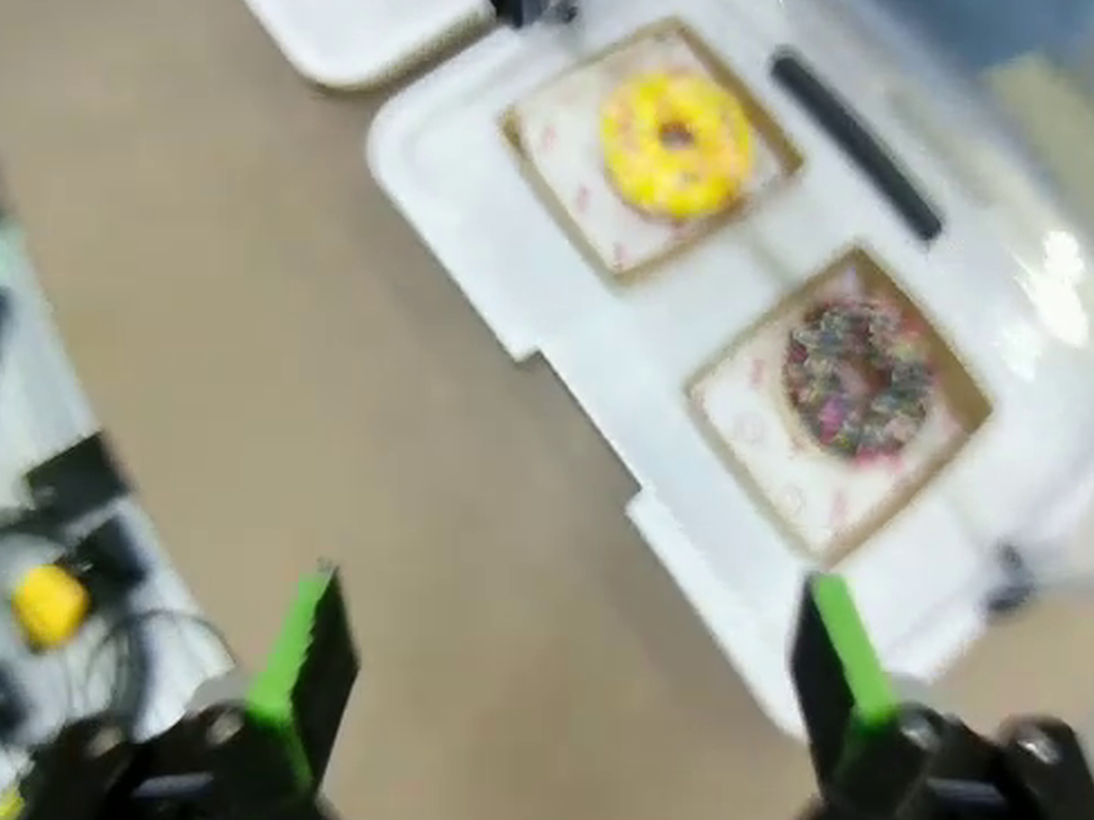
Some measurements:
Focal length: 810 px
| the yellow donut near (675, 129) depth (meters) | 0.466 |
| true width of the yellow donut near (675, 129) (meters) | 0.090 |
